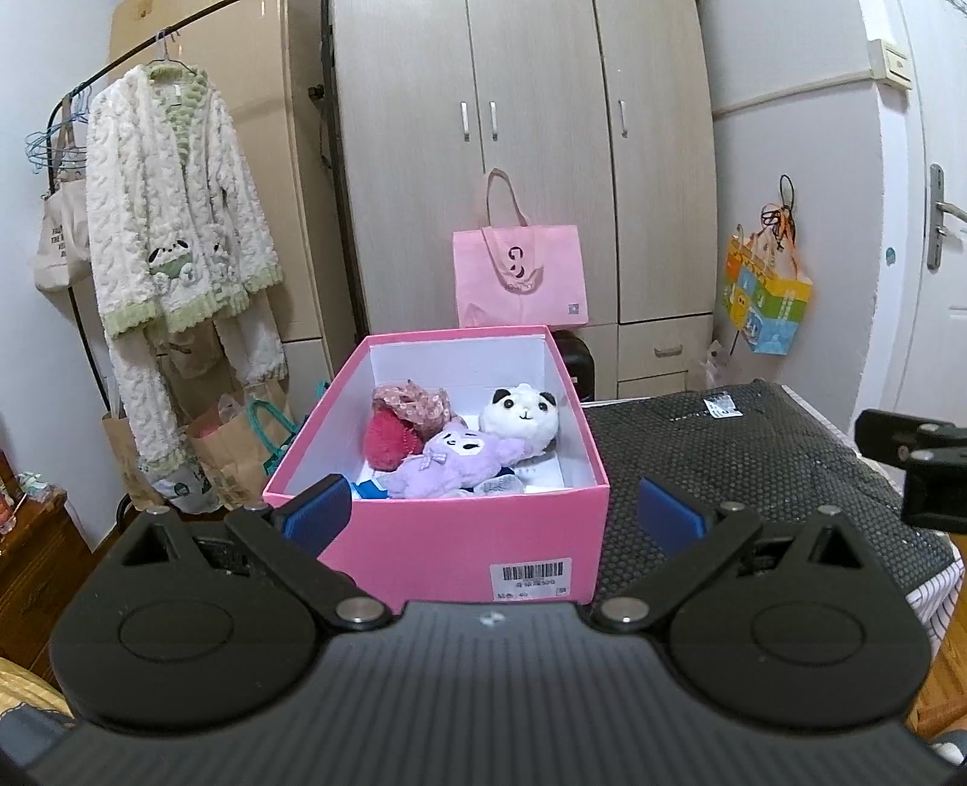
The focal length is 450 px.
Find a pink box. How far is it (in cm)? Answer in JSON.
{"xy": [404, 549], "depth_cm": 25.8}
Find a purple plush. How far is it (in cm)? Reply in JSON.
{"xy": [461, 457], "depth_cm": 36.7}
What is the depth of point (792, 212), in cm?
85.8
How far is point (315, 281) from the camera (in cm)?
124.4
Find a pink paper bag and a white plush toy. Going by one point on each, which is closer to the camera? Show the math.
Pink paper bag: at (521, 274), depth: about 108.0 cm
White plush toy: at (521, 413), depth: about 41.2 cm
Compare the depths: 41.2 < 108.0
Closer to the camera: white plush toy
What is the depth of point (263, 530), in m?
0.083
